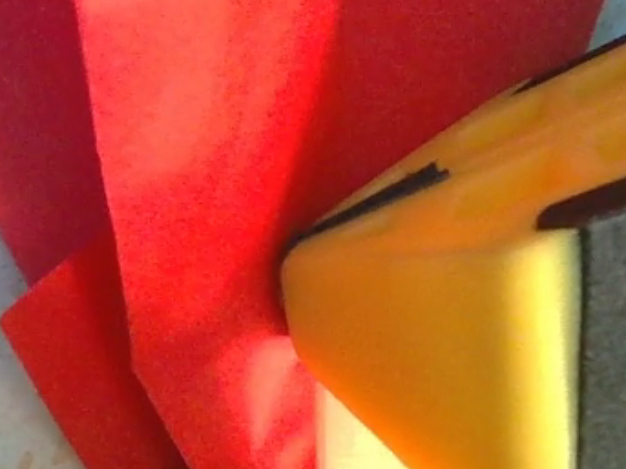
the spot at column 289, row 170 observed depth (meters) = 0.082
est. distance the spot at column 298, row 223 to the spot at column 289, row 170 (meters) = 0.007
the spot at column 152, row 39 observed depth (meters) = 0.066
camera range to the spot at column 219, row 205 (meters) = 0.075
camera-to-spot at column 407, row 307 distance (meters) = 0.068
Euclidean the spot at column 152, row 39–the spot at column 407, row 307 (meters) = 0.035
